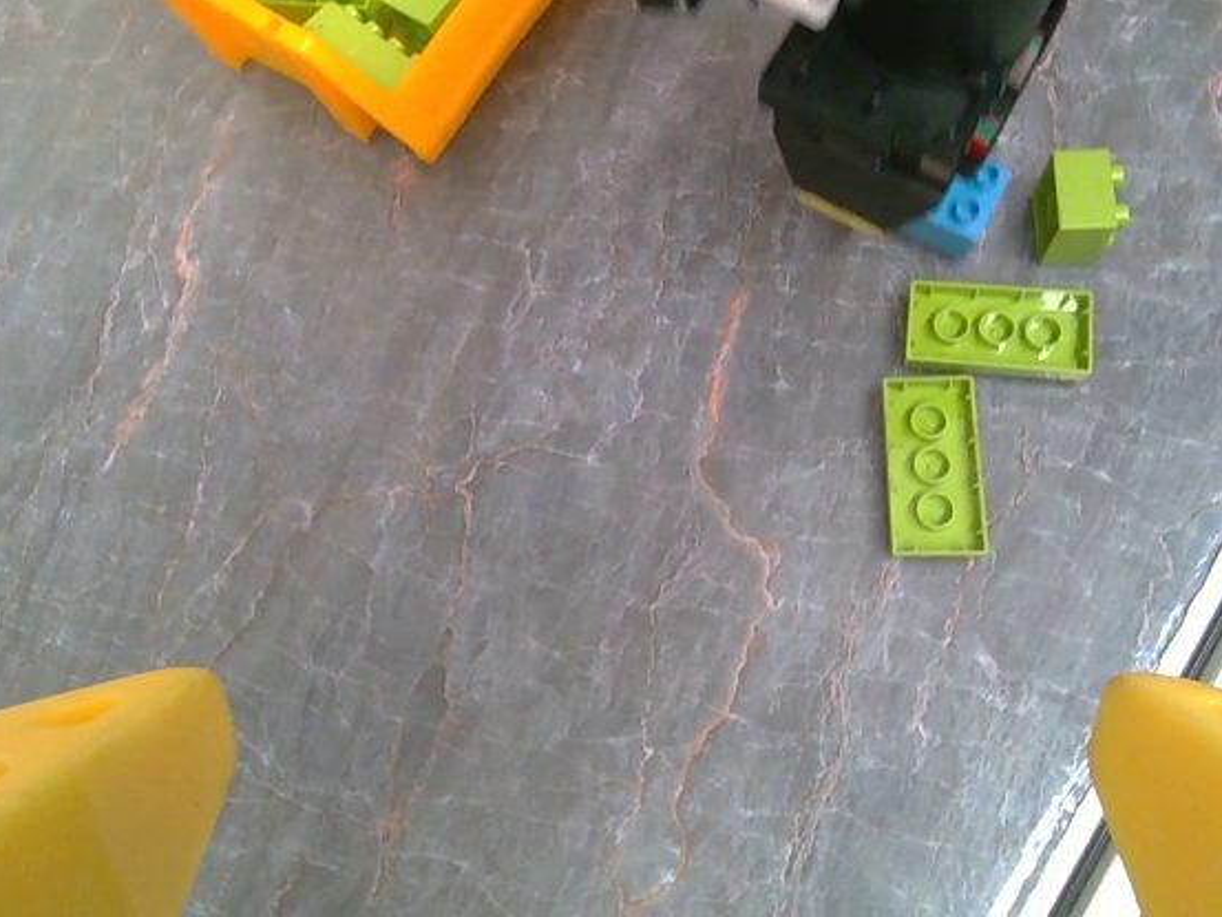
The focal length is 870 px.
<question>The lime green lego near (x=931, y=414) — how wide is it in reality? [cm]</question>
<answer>3.2 cm</answer>
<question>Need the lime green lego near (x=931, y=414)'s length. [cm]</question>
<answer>6.4 cm</answer>
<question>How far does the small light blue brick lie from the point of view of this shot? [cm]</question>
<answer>32.1 cm</answer>
